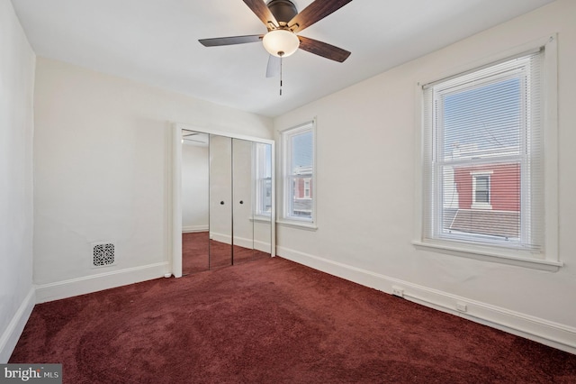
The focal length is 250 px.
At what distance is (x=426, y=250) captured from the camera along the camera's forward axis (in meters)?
2.51

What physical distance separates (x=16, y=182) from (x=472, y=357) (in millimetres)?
3755

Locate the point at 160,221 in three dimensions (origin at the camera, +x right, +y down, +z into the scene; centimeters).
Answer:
(-172, 40, 333)

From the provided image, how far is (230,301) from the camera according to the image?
263cm

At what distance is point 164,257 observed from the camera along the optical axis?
11.0ft

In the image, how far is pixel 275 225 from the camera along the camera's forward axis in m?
4.43

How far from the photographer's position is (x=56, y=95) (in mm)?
2656

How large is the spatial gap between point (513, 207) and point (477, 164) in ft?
1.49

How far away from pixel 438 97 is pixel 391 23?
92 centimetres

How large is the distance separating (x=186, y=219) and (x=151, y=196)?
0.54m

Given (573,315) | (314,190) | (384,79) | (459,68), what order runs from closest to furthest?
(573,315), (459,68), (384,79), (314,190)

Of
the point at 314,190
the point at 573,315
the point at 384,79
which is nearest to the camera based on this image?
the point at 573,315

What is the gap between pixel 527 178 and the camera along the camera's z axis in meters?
1.97

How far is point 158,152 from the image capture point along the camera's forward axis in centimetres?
332

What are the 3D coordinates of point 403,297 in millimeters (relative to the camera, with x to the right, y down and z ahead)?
(1246, 1140, 2650)

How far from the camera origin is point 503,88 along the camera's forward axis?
6.91ft

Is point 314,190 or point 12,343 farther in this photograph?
point 314,190

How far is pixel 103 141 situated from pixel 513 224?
4260 millimetres

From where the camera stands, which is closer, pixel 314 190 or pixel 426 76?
pixel 426 76

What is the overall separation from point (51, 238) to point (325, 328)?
9.70 feet

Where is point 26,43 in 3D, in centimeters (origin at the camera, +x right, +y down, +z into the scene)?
(-241, -136, 227)

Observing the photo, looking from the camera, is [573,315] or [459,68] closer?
[573,315]

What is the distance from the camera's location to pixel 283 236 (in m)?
4.32
